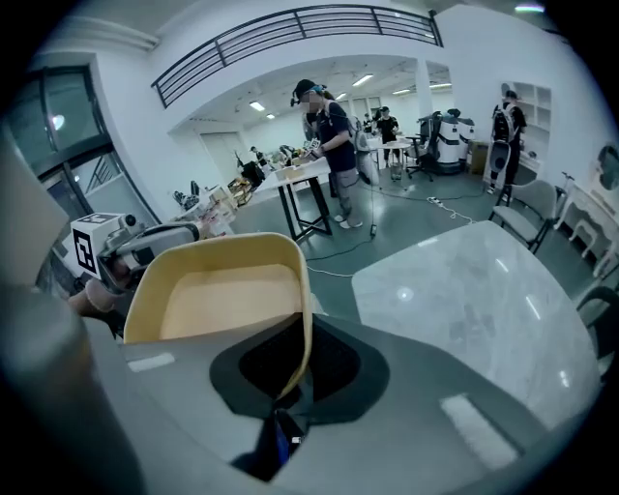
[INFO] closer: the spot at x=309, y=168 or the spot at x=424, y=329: The spot at x=424, y=329.
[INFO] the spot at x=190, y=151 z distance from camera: 8.2 feet.
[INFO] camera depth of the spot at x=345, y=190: 4.3 feet.
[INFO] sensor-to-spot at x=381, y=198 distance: 6.2 feet.
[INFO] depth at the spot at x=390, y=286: 1.0 feet.
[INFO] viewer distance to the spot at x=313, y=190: 4.4 feet.
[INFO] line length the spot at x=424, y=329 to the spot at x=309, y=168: 4.5 feet.
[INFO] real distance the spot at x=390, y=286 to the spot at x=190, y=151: 14.0 feet.
